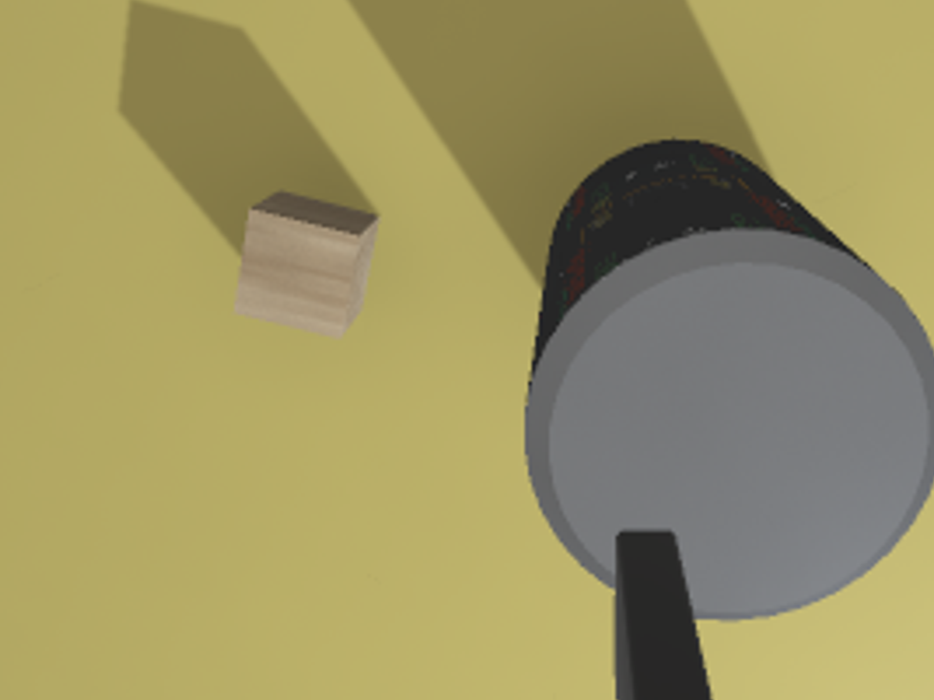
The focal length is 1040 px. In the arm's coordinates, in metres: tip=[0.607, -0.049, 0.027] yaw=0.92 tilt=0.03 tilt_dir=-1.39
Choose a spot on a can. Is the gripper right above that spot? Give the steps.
Can: at (725, 386)
Where the gripper would land: (774, 484)
Error right in the picture: about -0.009 m
Error up in the picture: about 0.016 m
Picture right, in the arm's axes = (cos(yaw), sin(yaw)) = (cos(0.92), sin(0.92)) = (0.606, 0.796)
Picture up, in the arm's axes = (-sin(yaw), cos(yaw)) = (-0.796, 0.606)
Move = error right * picture right + error up * picture up = -0.009 * (0.606, 0.796) + 0.016 * (-0.796, 0.606) = (-0.018, 0.003) m
Goal = tip + move = (0.607, -0.049) + (-0.018, 0.003) = (0.589, -0.046) m
Distance to move = sqrt((-0.018)^2 + 0.003^2) = 0.018 m
Lined up (within 0.02 m)? 0.018 < 0.02, so yes
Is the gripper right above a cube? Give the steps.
Cube: at (306, 264)
Where the gripper would land: (774, 484)
Error right in the picture: about -0.095 m
Error up in the picture: about 0.012 m
Picture right, in the arm's axes = (cos(yaw), sin(yaw)) = (cos(0.92), sin(0.92)) = (0.606, 0.796)
Picture up, in the arm's axes = (-sin(yaw), cos(yaw)) = (-0.796, 0.606)
Move = error right * picture right + error up * picture up = -0.095 * (0.606, 0.796) + 0.012 * (-0.796, 0.606) = (-0.067, -0.068) m
Goal = tip + move = (0.607, -0.049) + (-0.067, -0.068) = (0.540, -0.117) m
Distance to move = sqrt((-0.067)^2 + (-0.068)^2) = 0.095 m
Lined up (within 0.02 m)? 0.095 >= 0.02, so no
